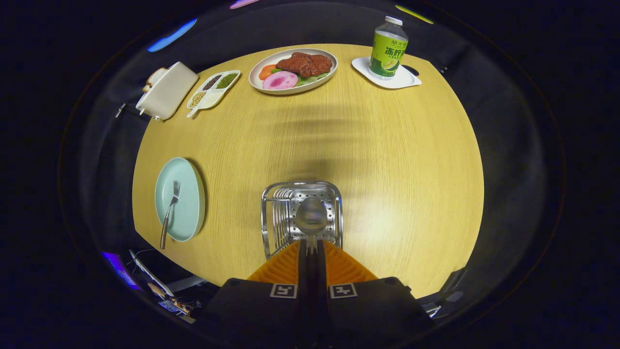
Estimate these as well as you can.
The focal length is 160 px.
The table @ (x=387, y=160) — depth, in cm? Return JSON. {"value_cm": 23}
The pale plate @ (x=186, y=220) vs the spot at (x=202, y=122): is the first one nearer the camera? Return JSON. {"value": true}
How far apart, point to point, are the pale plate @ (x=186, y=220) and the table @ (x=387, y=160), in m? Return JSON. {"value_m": 0.42}
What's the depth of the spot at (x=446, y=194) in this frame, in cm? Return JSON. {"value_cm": 21}
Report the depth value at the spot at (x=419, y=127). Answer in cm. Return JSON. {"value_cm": 23}
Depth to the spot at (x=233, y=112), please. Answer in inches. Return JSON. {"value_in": 11}
